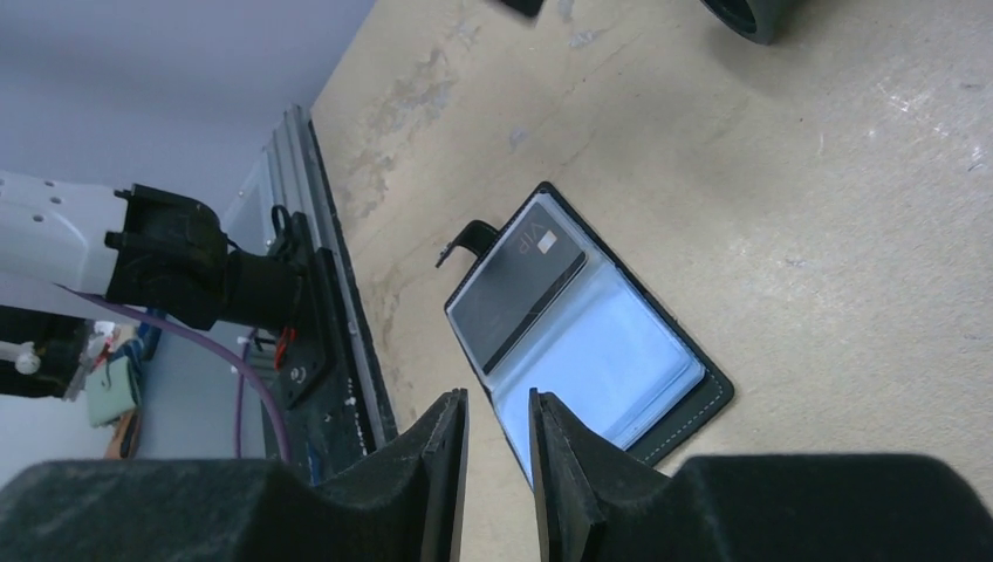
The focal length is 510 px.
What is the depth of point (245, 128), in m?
0.64
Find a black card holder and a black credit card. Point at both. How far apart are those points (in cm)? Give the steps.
Black card holder: at (477, 239), depth ≈ 30.7 cm
Black credit card: at (535, 262), depth ≈ 27.1 cm
Offset in the image plane ≈ 3.7 cm
Depth offset = 30.7 - 27.1 = 3.6 cm
Straight-line distance = √(offset in the image plane² + depth offset²) = √(3.7² + 3.6²) = 5.2 cm
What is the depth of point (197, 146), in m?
0.63
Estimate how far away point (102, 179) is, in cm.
61.8
